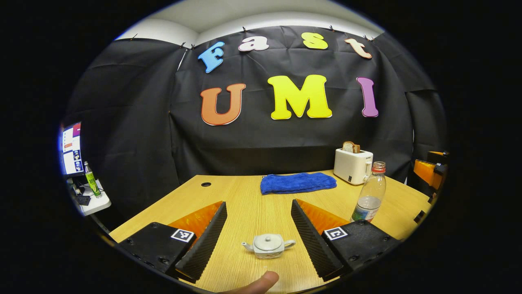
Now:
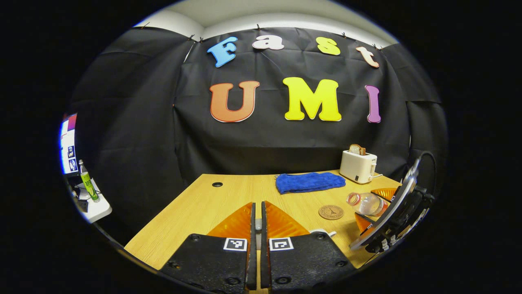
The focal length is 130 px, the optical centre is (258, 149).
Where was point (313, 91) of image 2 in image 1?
[299, 88]
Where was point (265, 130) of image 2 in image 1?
[252, 131]
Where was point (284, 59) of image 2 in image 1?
[269, 59]
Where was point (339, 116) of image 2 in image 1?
[329, 112]
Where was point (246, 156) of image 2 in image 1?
[236, 157]
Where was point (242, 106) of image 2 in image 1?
[230, 108]
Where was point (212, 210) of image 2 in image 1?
[193, 206]
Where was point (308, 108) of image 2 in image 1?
[295, 106]
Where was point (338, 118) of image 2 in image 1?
[328, 114]
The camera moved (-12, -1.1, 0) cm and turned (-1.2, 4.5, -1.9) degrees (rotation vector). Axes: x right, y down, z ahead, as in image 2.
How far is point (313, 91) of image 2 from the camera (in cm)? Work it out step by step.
In image 1: (299, 88)
Lens distortion: too large to triangulate
Estimated depth: about 62.8 cm
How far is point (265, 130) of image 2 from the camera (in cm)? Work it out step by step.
In image 1: (252, 131)
Lens distortion: small
Without the rotation = (252, 131) rotated by (1.2, -4.5, 1.9) degrees = (242, 128)
Parallax in x = 242 - 265 = -23 px
Pixels from centre = 242 - 258 = -16 px
Depth = (focal length * move right - pixels from centre * move ahead) / parallax = (130 * (-12) - (-16) * 0) / (-23) = (-1560 - 0) / (-23) = -1560 / (-23) = 67.8 cm
